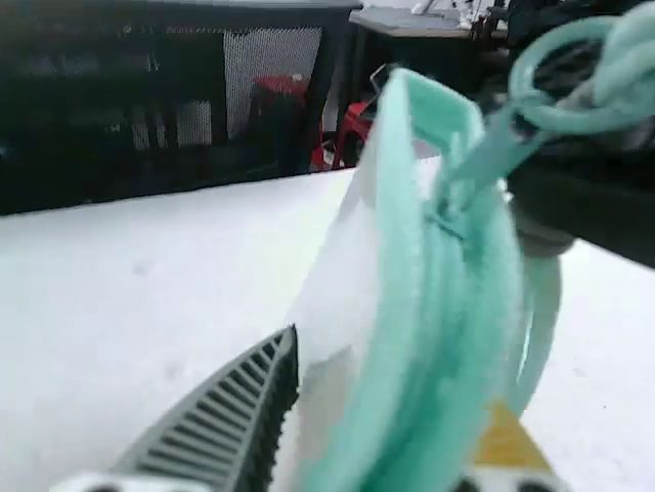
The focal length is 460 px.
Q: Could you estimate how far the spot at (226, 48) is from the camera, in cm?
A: 49.5 cm
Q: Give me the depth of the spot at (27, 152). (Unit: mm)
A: 497 mm
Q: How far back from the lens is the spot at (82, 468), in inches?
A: 9.2 in
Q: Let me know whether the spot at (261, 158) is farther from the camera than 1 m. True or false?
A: false
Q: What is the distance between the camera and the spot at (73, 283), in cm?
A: 34.3 cm
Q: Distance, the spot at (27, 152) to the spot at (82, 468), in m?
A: 0.393 m
